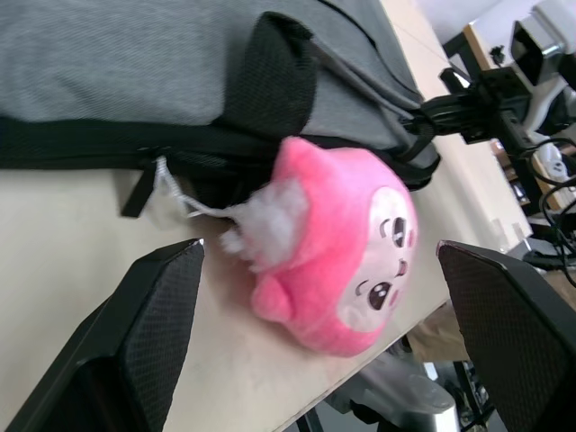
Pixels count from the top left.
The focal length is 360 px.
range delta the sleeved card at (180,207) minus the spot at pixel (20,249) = Not in this picture
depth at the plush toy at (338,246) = 13.9 centimetres
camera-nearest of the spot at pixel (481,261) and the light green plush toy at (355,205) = Can't see any light green plush toy
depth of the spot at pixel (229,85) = 14.7 centimetres
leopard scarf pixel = Leopard scarf not visible
